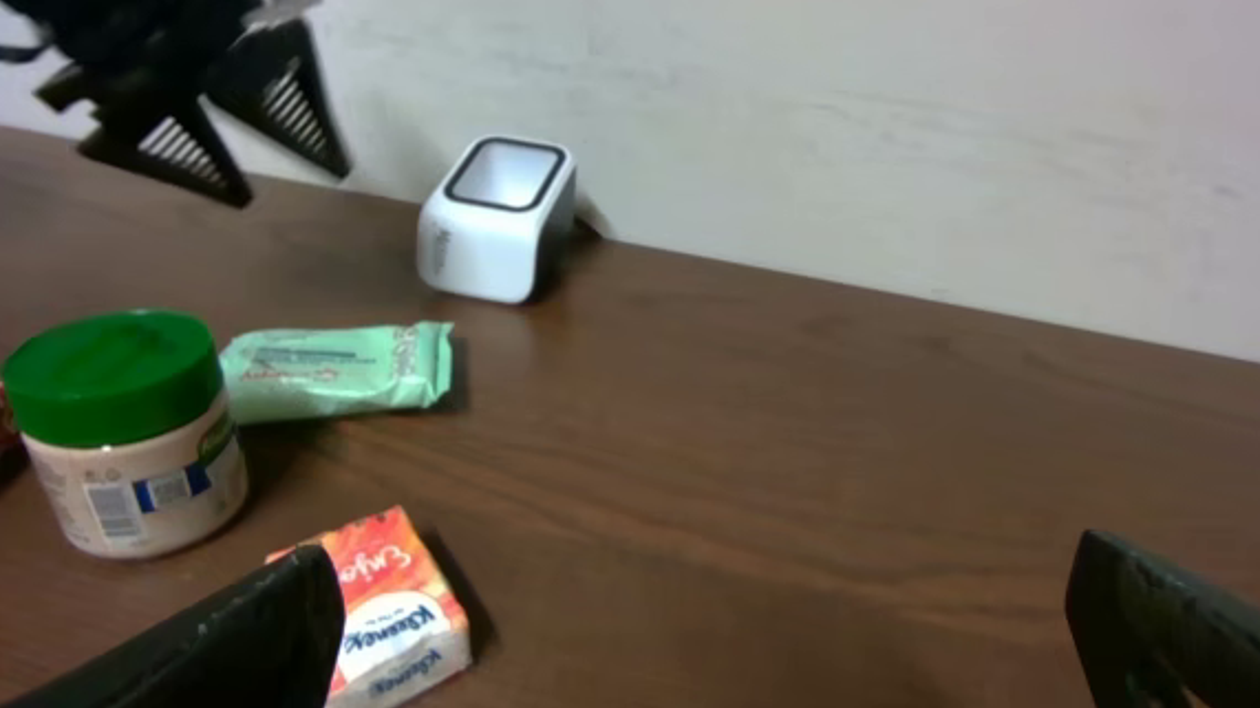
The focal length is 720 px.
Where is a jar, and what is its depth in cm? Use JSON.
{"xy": [115, 389], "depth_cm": 25.0}
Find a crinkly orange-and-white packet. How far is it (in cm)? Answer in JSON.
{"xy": [404, 651], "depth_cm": 23.6}
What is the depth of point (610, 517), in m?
0.340
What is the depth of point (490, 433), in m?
0.382
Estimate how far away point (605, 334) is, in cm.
48.9
